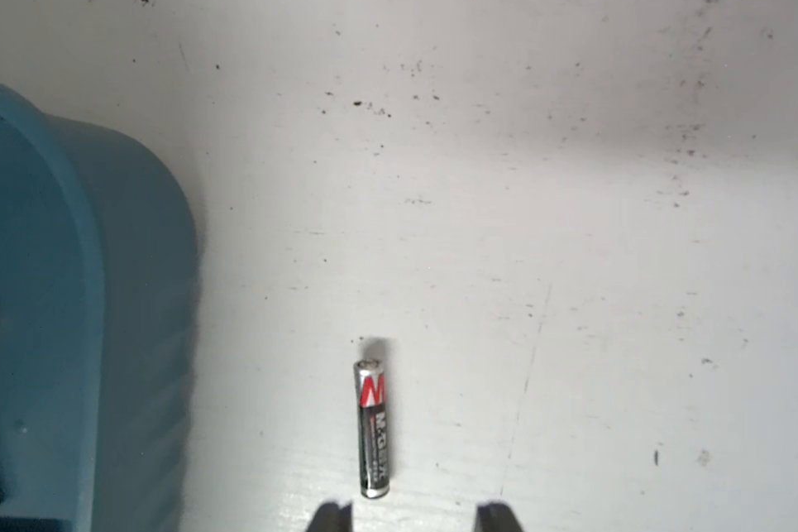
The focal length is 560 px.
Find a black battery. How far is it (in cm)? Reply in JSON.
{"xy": [375, 428], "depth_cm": 18.4}
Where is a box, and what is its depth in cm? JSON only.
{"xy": [119, 325], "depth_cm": 14.2}
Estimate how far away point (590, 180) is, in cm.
17.6
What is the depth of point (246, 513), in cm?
20.4
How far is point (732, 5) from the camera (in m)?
0.166
